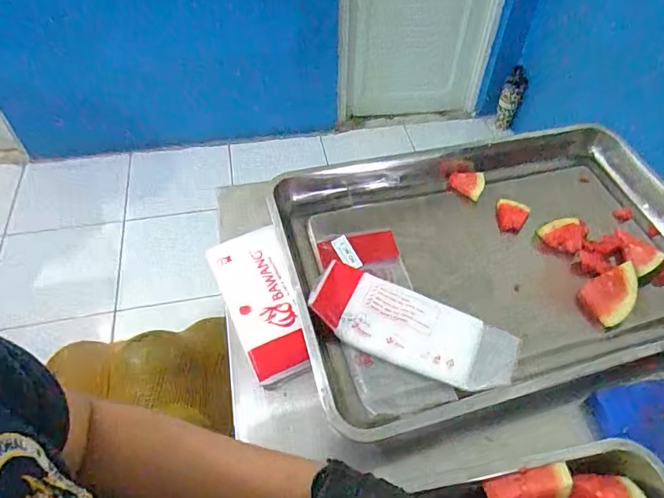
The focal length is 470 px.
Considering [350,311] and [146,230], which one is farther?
[146,230]

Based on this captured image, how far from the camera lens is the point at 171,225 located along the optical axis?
5.574 ft

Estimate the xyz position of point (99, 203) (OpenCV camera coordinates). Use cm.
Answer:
(-78.5, -15.6, 167.3)

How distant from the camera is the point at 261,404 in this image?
54.4 cm

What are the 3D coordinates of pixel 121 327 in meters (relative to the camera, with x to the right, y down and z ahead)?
(-0.696, 0.263, 1.633)

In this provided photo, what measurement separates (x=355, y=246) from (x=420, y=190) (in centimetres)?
15.6

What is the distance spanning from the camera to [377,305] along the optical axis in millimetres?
597

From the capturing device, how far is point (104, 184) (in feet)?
5.432

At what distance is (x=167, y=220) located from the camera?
170.2cm

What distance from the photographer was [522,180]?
30.12 inches

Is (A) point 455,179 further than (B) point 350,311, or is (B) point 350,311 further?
(A) point 455,179

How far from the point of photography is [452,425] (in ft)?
1.829

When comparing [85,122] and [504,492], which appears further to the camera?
[85,122]

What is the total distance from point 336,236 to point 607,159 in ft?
1.588

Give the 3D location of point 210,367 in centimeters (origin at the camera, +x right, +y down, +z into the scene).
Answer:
(-27.7, 27.3, 111.8)

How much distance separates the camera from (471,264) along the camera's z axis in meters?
0.658

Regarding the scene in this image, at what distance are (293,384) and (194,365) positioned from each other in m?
0.645

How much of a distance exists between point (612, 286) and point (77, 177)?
5.437 feet

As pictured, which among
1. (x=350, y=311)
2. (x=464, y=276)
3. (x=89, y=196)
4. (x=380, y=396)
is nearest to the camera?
(x=380, y=396)

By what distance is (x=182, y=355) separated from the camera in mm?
1130

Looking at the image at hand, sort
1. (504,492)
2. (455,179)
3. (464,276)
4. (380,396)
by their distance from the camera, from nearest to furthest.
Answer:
(504,492), (380,396), (464,276), (455,179)

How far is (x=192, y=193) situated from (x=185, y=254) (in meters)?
0.217

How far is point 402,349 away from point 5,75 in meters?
0.720
